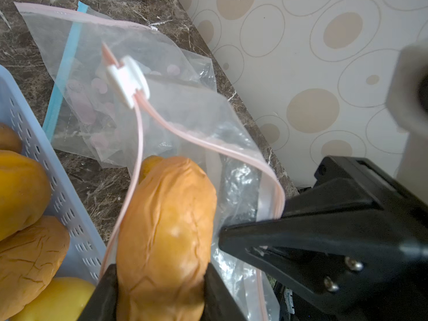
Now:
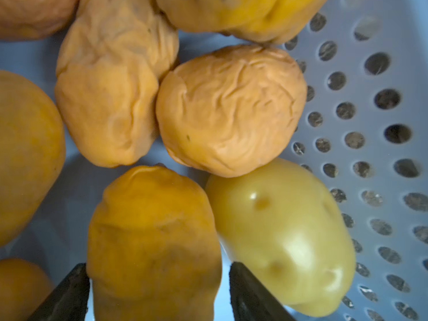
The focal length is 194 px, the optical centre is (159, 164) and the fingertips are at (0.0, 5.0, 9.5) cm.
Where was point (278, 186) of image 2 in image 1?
[45, 311]
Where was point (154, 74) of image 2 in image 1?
out of view
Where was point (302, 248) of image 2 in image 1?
out of view
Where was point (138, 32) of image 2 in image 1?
out of view
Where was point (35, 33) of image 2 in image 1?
out of view
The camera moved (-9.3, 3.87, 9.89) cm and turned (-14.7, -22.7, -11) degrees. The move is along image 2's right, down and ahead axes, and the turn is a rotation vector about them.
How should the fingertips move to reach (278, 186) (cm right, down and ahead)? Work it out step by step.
Match in image 1: (45, 311)
Lens distortion: small
With the camera's turn undone = (45, 311) rotated by (14.7, 22.7, 11) degrees = (125, 219)
Disparity in x = 125 - 278 = -153 px
Pixels from centre = 125 - 159 = -34 px
Depth = (focal length * move right - pixels from centre * move ahead) / disparity = (194 * (-9.3) - (-34) * 9.89) / (-153) = (-1804.2 - (-336.26)) / (-153) = -1467.94 / (-153) = 9.6 cm
Right of the camera = (x - centre x) * depth / focal length = (278 - 159) * 9.6 / 194 = 5.9 cm
Down from the camera = (y - centre y) * depth / focal length = (186 - 164) * 9.6 / 194 = 1.1 cm
From the fingertips = (right, down, depth) - fingertips = (5.9, 1.1, 9.6) - (0.0, 5.0, 9.5) = (5.9, -3.9, 0.1) cm
Between the fingers? no
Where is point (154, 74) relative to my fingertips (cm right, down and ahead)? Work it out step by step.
Match in image 1: out of view, so can't triangulate
Depth by eye ~ 8.3 cm
Right of the camera ~ -0.2 cm
Down from the camera ~ -3.6 cm
From the fingertips = (right, down, depth) - fingertips = (-0.2, -3.6, 8.3) - (0.0, 5.0, 9.5) = (-0.2, -8.6, -1.2) cm
Between the fingers? no
